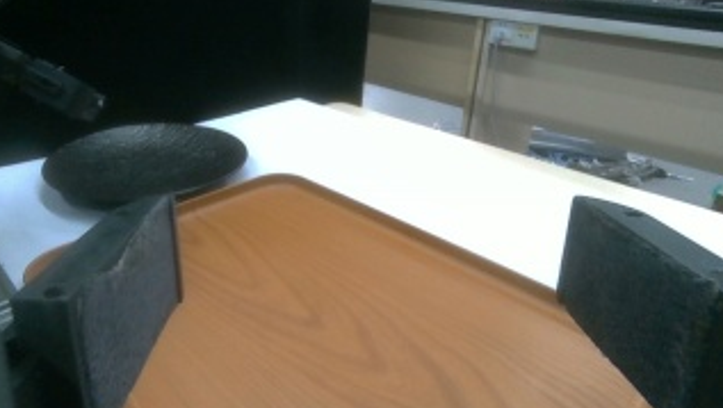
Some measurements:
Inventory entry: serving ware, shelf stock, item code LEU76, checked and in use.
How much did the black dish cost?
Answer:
Can't tell from the photo.
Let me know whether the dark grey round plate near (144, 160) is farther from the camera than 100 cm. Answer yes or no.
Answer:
No
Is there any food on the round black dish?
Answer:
No, the round black dish is empty.
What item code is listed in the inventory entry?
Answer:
The item code listed is LEU76.
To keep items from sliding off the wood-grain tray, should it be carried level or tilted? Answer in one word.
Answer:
Level
